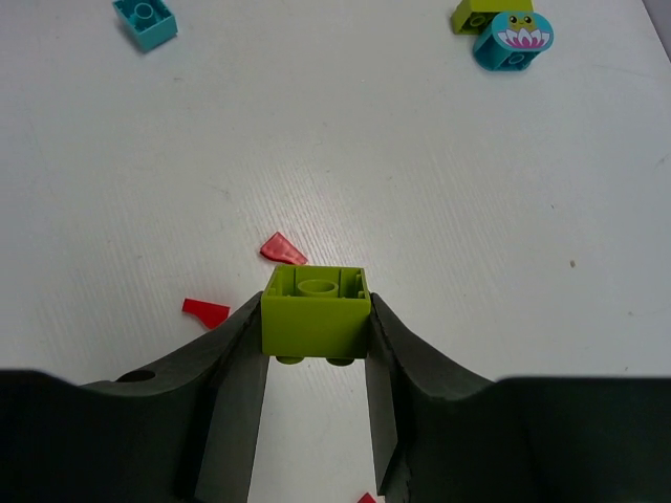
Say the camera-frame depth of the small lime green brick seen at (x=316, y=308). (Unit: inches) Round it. Estimated at 5in.
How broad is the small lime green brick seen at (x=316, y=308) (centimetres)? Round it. The small lime green brick seen at (x=316, y=308): about 3cm.
